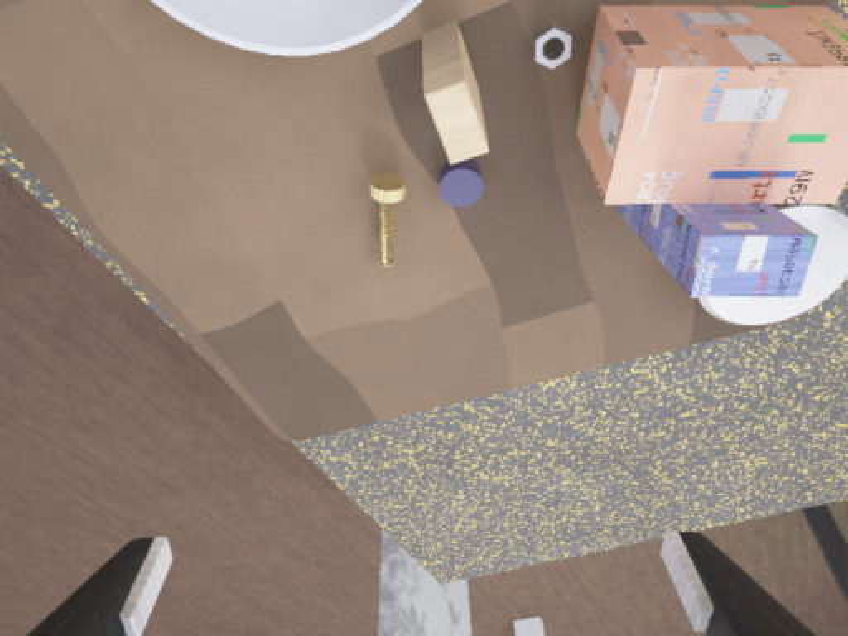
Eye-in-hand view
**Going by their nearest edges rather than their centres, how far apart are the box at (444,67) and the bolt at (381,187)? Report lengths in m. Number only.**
0.05

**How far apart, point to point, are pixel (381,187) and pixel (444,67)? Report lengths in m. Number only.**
0.09

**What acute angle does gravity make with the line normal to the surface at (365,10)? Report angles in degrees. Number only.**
58

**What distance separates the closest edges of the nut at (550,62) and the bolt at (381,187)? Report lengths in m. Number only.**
0.09

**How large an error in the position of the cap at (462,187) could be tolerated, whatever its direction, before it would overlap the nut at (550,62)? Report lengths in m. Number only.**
0.06

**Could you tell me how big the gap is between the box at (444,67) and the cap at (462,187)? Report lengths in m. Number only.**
0.03

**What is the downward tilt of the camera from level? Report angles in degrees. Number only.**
46

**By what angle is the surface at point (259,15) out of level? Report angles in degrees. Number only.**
53

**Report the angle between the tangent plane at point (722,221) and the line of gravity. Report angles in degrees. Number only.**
15

